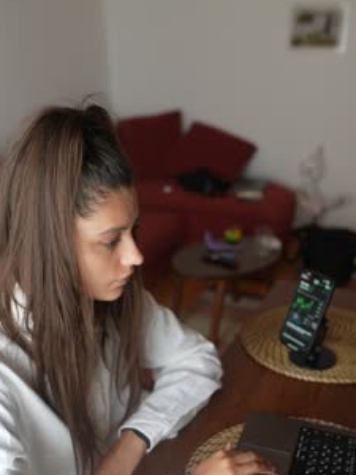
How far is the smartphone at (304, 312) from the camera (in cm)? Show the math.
Edges: (321, 273), (293, 352)
Actual size across the line of sight: about 17.8 cm
Size in the image = sqrt((321 - 293)^2 + (352 - 273)^2) = 84 px
Focal length: about 540 px
Distance = focal length * actual size / size in the image = 540 * 17.8 / 84 = 114.4 cm
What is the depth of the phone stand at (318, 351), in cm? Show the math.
Edges: (289, 359), (327, 326)
Actual size across the line of sight: about 10.9 cm
Size in the image = sqrt((327 - 289)^2 + (359 - 326)^2) = 50 px
Distance = focal length * actual size / size in the image = 540 * 10.9 / 50 = 117.7 cm
